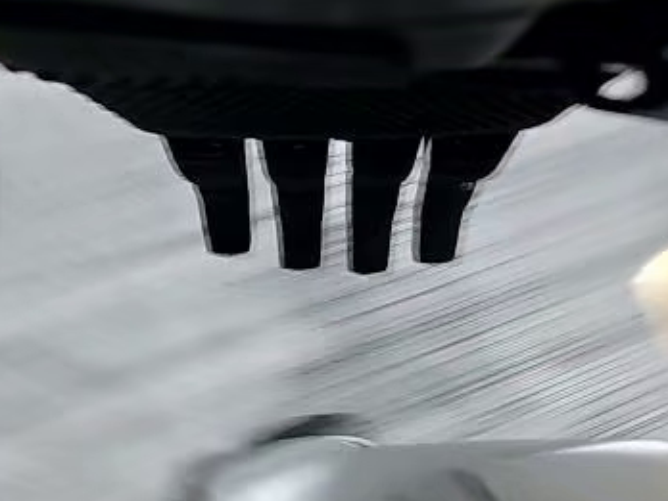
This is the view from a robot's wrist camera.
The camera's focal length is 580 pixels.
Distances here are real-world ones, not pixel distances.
Please give distance of pixel (221, 425) from pixel (404, 116).
Answer:
23.3 inches
Find the distance between pixel (348, 336) and the camera.
Answer:
24.7 inches
Please verify whether the lens is less than 3 inches from pixel (490, 482). True or false?
Answer:
false
